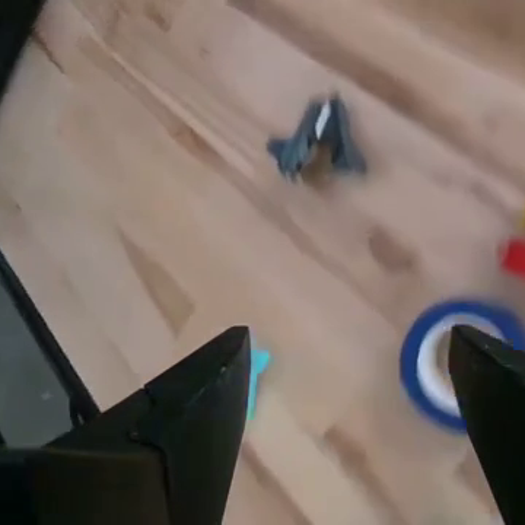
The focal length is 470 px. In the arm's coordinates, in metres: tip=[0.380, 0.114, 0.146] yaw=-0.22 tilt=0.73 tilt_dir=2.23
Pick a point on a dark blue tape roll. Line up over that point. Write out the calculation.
Dark blue tape roll: pixel (496, 314)
Where the gripper would land: (498, 323)
Gap right in the picture ≈ -0.001 m
Gap up in the picture ≈ 0.004 m
Picture right, in the arm's axes = (cos(yaw), sin(yaw)) = (cos(-0.22), sin(-0.22)) = (0.976, -0.218)
Picture up, in the arm's axes = (-sin(yaw), cos(yaw)) = (0.218, 0.976)
Move = gap right × picture right + gap up × picture up = -0.001 × (0.976, -0.218) + 0.004 × (0.218, 0.976) = (0.000, 0.004) m
New position = tip + move = (0.380, 0.114) + (0.000, 0.004) = (0.380, 0.118) m
Distance to move = √(0.000² + 0.004²) = 0.004 m
Lined up before moving (within 0.02 m)? 0.004 < 0.02, so yes
